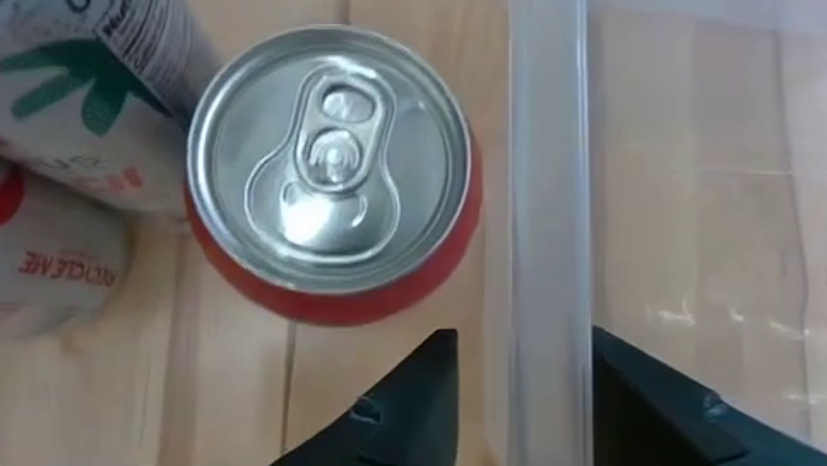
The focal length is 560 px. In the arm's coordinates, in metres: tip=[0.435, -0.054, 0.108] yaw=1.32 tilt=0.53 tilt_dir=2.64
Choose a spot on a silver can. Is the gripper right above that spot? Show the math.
Silver can: pixel (28, 242)
Going straight down, the gripper lands at: (527, 358)
Offset right in the image ≈ -0.123 m
Offset up in the image ≈ 0.030 m
Image right, in the arm's axes = (cos(yaw), sin(yaw)) = (cos(1.32), sin(1.32)) = (0.248, 0.969)
Image up, in the arm's axes = (-sin(yaw), cos(yaw)) = (-0.969, 0.248)
Move = offset right × image right + offset up × image up = -0.123 × (0.248, 0.969) + 0.030 × (-0.969, 0.248) = (-0.060, -0.112) m
Goal = tip + move = (0.435, -0.054) + (-0.060, -0.112) = (0.375, -0.166) m
Length of the move = √((-0.060)² + (-0.112)²) = 0.127 m
Lined up (within 0.02 m)? 0.127 ≥ 0.02, so no
